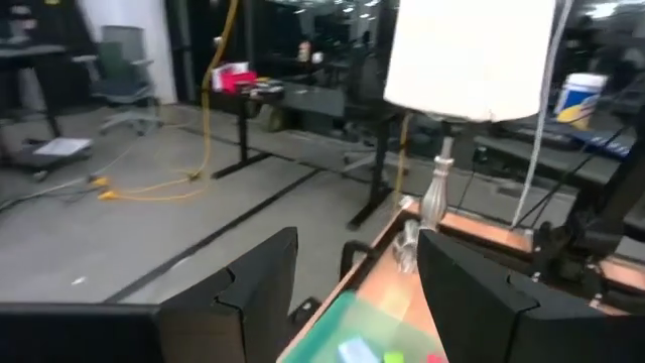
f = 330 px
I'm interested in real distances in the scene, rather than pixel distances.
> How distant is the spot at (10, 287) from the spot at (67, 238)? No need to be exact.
0.4 meters
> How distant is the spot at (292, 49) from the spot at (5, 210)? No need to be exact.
2.9 meters
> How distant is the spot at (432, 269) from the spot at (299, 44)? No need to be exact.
3.9 meters
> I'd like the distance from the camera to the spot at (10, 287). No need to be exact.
1.6 meters
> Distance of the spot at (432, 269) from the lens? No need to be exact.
0.1 meters
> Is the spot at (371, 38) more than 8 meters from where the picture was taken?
No
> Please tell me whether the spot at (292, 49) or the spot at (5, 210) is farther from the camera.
The spot at (292, 49)
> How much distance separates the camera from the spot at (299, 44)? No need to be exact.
3.7 meters
